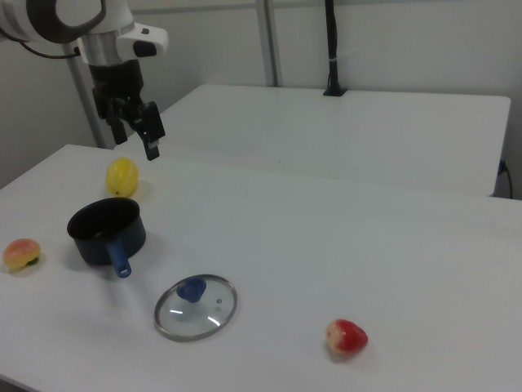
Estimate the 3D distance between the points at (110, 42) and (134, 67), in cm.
6.0
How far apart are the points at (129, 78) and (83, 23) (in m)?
0.130
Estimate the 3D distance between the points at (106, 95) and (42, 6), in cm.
18.5
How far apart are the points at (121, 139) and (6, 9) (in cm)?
30.8
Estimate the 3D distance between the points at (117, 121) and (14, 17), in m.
0.273
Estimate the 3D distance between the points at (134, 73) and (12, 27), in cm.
18.3
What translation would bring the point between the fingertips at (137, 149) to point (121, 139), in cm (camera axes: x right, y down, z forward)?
-3.3, -2.1, 2.1
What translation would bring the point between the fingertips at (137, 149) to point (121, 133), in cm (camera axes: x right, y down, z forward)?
-3.3, -3.0, 1.5
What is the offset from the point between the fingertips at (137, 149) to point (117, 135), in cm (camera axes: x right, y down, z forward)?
-3.7, -2.7, 1.1
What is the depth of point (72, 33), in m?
0.634
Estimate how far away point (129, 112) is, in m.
0.790
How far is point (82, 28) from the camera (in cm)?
64.5
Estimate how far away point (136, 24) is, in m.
0.750
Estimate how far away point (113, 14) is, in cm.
69.6
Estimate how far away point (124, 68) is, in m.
0.744
